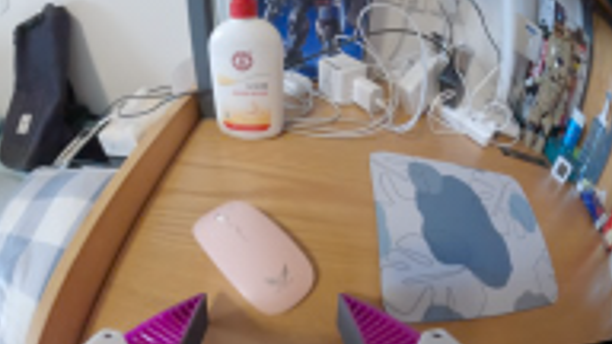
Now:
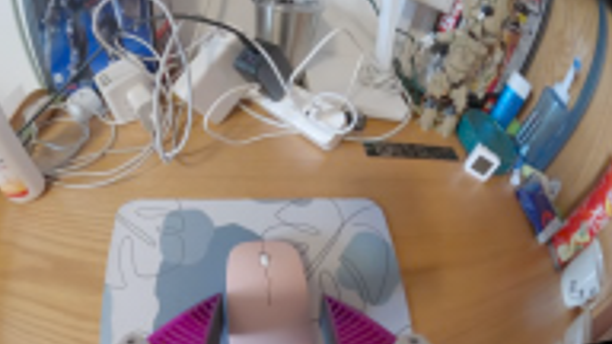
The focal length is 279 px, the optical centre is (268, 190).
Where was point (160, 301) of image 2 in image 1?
[424, 214]
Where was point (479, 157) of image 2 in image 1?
[560, 163]
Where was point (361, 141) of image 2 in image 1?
[498, 145]
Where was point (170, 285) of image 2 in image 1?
[426, 205]
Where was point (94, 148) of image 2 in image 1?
[322, 114]
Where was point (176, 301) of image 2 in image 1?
[433, 215]
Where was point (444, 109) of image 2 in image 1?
[538, 132]
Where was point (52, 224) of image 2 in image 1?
[299, 158]
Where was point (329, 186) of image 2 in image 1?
[491, 166]
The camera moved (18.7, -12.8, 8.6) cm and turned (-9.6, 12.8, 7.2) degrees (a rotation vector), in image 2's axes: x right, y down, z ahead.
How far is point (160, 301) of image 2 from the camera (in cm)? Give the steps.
In image 1: (424, 214)
Lens distortion: too large to triangulate
Depth ≈ 20.2 cm
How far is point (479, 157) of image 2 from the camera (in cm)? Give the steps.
In image 1: (560, 163)
Lens distortion: too large to triangulate
Depth ≈ 29.9 cm
